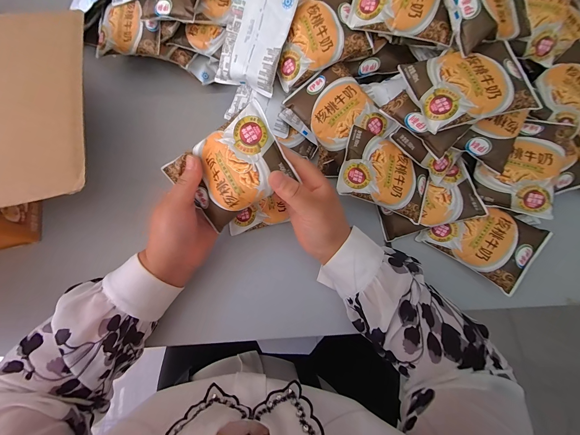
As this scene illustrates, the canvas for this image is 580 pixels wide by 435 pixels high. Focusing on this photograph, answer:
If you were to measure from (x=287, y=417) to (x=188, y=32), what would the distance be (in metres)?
0.53

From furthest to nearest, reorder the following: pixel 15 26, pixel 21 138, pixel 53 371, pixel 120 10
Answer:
pixel 120 10, pixel 15 26, pixel 21 138, pixel 53 371

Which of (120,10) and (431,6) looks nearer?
(431,6)

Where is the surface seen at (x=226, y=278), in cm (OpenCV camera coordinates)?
(-9.2, 8.8, 37.7)

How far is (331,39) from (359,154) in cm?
15.4

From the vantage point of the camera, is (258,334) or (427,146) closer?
(427,146)

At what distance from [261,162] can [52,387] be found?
30.1 centimetres

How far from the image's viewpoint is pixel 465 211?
34.5 cm

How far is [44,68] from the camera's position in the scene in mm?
332

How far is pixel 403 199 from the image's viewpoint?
0.34m

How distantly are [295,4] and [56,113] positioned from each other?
329 millimetres

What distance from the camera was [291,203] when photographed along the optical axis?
0.27m

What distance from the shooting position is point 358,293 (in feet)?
0.96

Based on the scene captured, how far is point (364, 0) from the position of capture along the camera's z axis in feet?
1.06

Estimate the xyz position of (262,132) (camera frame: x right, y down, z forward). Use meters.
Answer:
(-0.029, -0.088, 0.268)

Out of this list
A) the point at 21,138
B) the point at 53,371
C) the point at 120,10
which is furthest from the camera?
the point at 120,10

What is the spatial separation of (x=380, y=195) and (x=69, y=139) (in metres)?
0.38

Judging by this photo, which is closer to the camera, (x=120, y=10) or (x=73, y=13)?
(x=73, y=13)

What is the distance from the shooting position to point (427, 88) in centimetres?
30.4

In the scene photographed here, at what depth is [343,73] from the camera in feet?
1.18

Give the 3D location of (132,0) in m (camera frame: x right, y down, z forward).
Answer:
(-0.249, -0.342, 0.411)

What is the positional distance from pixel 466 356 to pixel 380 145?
26.0cm

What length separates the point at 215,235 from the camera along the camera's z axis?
32.6 centimetres
